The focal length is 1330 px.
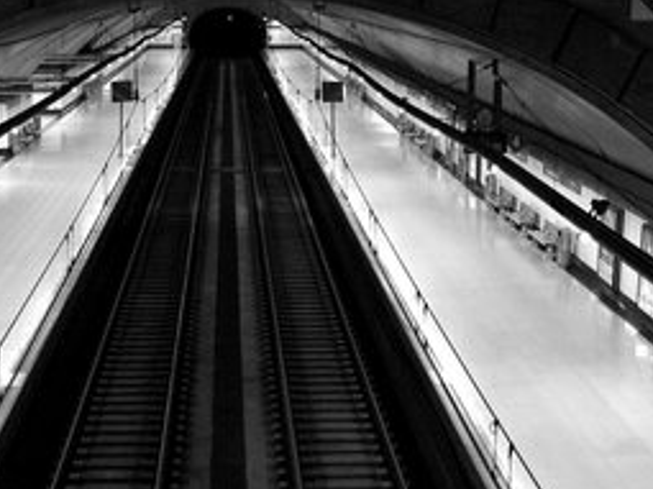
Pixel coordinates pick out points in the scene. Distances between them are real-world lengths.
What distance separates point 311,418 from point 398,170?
17420 mm

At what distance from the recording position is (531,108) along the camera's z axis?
19434 mm

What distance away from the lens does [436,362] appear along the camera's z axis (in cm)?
1406

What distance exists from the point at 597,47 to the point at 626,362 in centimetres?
446

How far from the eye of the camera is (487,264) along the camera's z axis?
2000cm

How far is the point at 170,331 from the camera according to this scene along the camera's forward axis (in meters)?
16.1

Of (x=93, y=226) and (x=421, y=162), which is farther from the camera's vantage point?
(x=421, y=162)

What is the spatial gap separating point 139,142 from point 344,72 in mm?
9833

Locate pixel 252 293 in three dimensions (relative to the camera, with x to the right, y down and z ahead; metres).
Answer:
(-1.04, 0.68, 18.51)

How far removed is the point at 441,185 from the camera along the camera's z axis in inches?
1088

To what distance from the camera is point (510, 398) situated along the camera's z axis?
13475 mm

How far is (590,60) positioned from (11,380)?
6.54 m

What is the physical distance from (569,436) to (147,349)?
5240 mm

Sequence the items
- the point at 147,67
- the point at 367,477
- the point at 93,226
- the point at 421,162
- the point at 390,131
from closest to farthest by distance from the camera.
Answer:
the point at 367,477 < the point at 93,226 < the point at 421,162 < the point at 390,131 < the point at 147,67

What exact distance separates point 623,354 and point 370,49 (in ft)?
57.6

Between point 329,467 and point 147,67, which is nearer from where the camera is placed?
point 329,467

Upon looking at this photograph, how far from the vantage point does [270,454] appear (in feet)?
39.7

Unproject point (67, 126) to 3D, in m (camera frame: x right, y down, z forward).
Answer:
(-7.37, -3.35, 37.74)

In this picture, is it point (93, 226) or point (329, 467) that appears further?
point (93, 226)

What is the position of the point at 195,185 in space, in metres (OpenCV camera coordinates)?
(-2.68, -1.21, 27.21)

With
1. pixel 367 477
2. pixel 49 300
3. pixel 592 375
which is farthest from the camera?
pixel 49 300

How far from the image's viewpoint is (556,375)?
1439 cm

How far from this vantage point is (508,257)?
20645 mm
